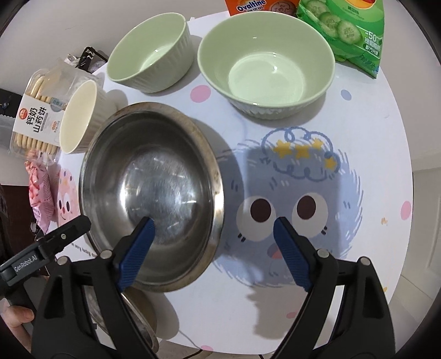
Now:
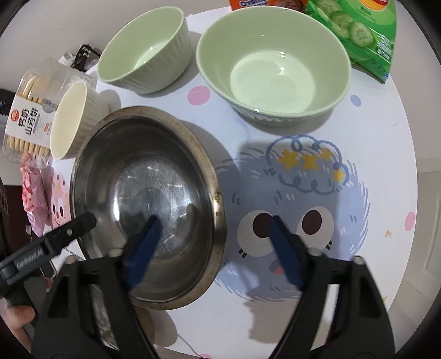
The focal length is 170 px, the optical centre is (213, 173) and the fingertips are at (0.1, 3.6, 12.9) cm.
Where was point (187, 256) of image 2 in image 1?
[189, 241]
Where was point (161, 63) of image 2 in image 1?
[166, 64]
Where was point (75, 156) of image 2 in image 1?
[85, 150]
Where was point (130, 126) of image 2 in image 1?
[139, 120]
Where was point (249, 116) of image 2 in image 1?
[245, 111]
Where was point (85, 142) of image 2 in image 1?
[95, 136]
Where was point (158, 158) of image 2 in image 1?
[163, 150]
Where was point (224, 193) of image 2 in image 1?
[224, 181]
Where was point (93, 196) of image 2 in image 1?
[101, 189]
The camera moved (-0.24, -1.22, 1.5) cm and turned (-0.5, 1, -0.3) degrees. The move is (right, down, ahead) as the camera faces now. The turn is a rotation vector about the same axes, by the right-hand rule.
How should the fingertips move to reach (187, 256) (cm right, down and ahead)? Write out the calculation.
Same point in image 1: (189, 241)
Lens distortion: too large to triangulate
Depth: about 14.9 cm
Right of the camera: about -2.5 cm
Down from the camera: about 8.0 cm
From the fingertips = (right, down, depth) - fingertips = (-2.5, 8.0, 14.9) - (0.1, 3.6, 12.9) = (-2.6, 4.4, 2.0) cm
Would the fingertips close on that exact spot? no
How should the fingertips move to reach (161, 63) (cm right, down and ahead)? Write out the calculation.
Same point in image 1: (166, 64)
Lens distortion: too large to triangulate
Depth: about 12.7 cm
Right of the camera: about -4.7 cm
Down from the camera: about -10.1 cm
From the fingertips = (right, down, depth) - fingertips = (-4.7, -10.1, 12.7) - (0.1, 3.6, 12.9) = (-4.8, -13.7, -0.2) cm
Would the fingertips close on that exact spot? no
